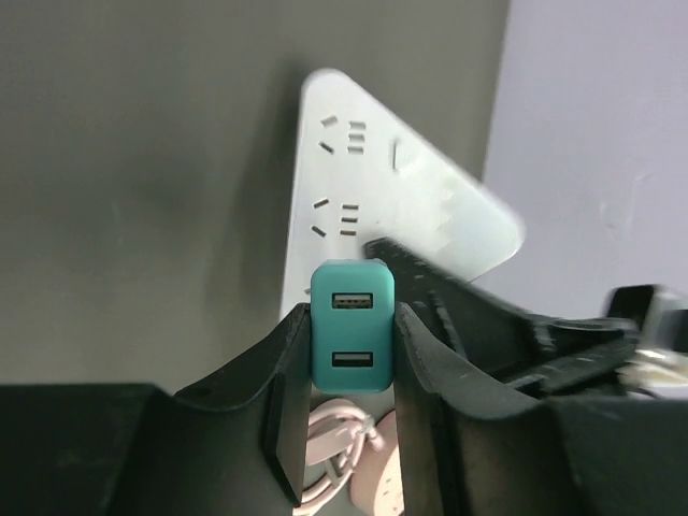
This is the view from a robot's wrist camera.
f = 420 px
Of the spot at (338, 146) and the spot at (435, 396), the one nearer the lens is the spot at (435, 396).
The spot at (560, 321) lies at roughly 18 centimeters from the camera.
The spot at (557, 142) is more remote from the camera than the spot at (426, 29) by 13 centimeters.
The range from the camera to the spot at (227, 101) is 20 centimeters.
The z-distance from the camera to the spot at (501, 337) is 18 centimeters.
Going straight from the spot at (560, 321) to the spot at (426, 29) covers 24 centimeters.
